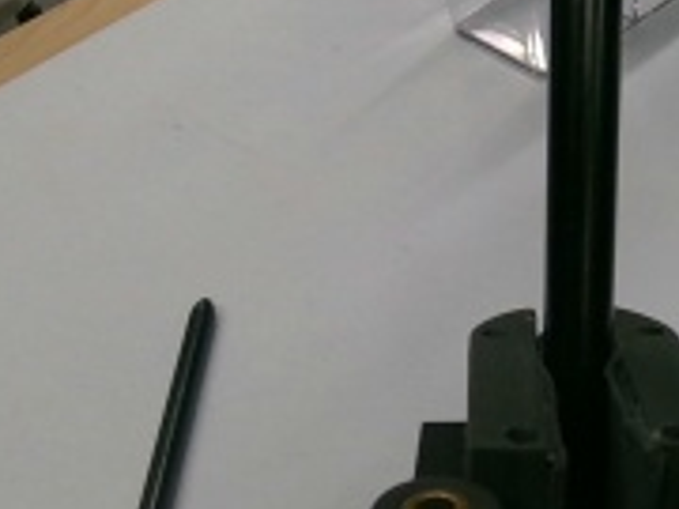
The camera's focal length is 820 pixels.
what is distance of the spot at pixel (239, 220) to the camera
Depth: 282 mm.
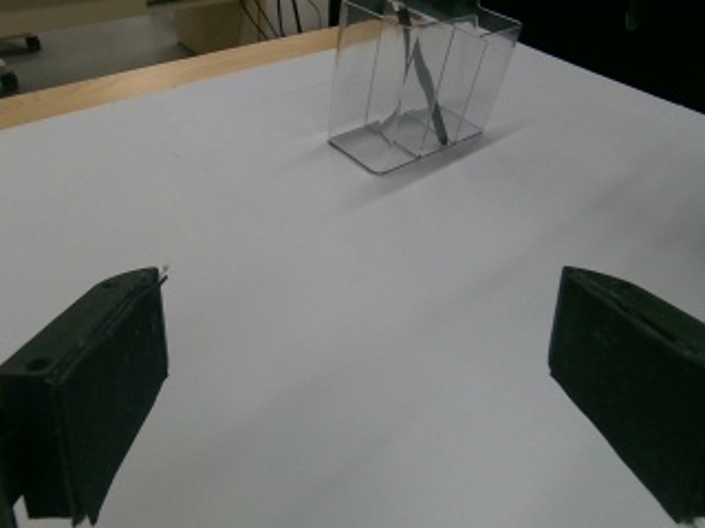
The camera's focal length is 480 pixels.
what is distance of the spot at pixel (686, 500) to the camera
Depth: 73 mm.
